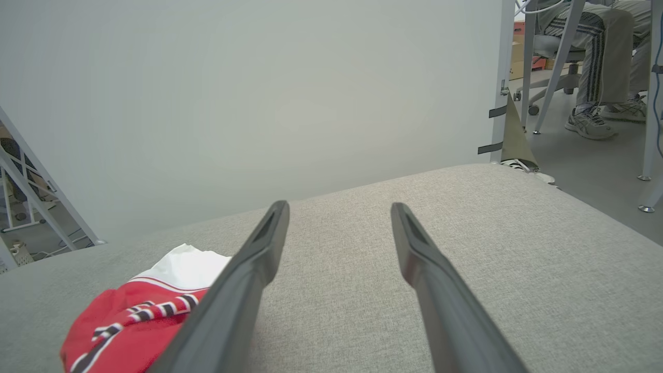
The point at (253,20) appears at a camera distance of 20 in.
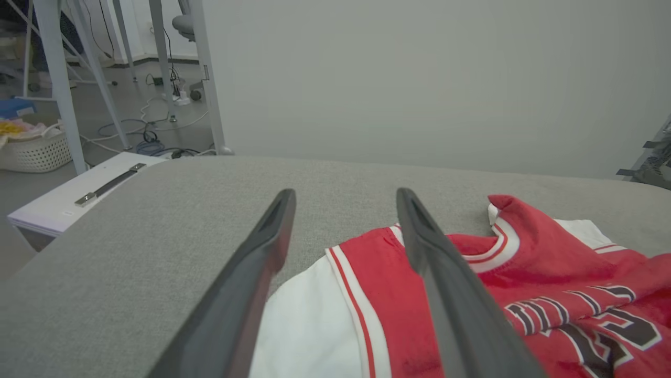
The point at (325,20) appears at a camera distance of 21 in.
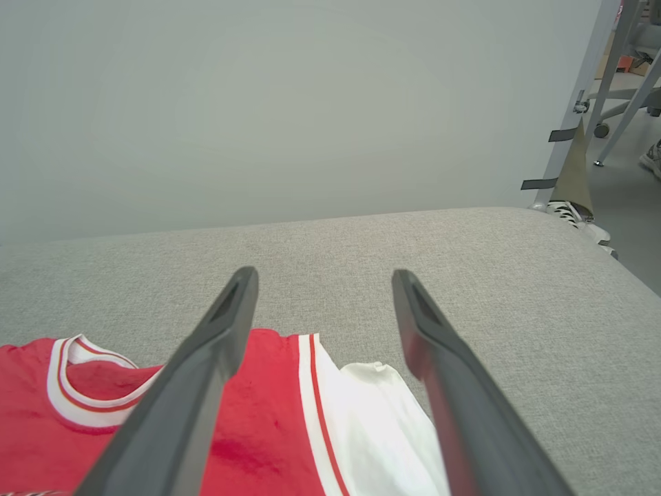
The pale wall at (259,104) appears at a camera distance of 21 in.
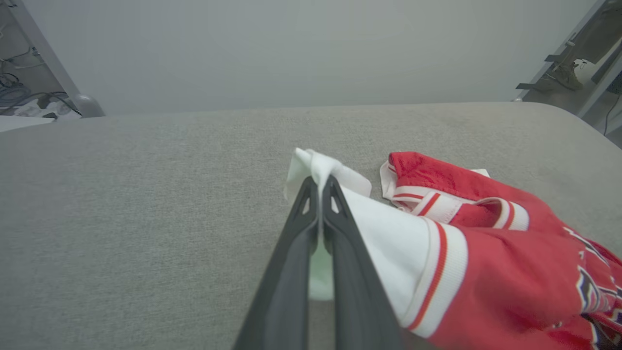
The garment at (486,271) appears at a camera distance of 4 in.
